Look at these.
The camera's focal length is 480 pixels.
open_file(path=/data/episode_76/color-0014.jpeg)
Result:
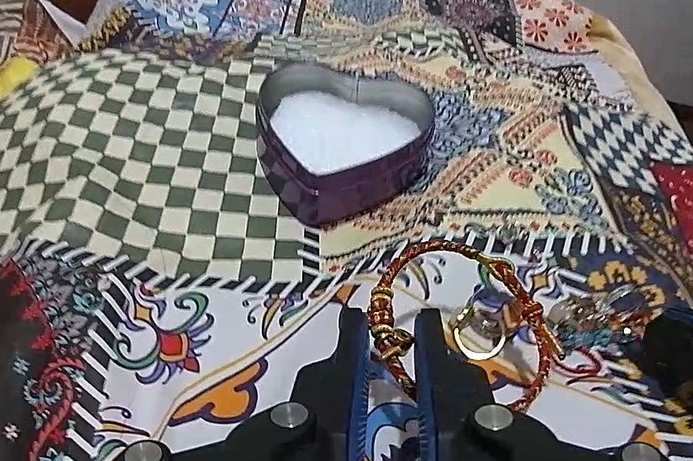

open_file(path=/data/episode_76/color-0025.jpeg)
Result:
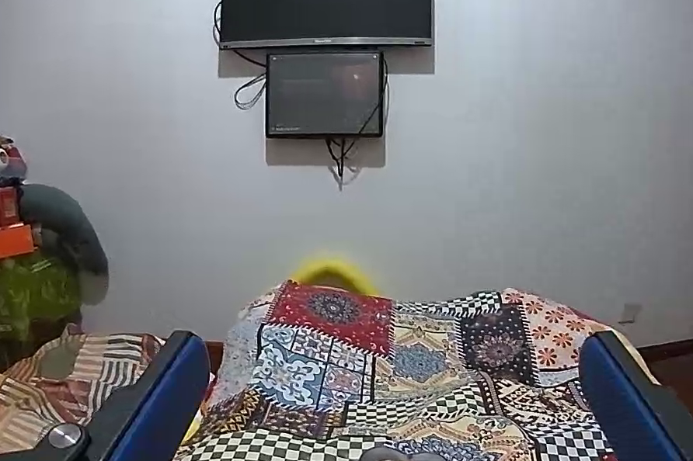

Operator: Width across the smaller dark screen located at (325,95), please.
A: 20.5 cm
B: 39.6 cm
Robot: B
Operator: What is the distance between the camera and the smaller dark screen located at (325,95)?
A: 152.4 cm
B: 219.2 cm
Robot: A
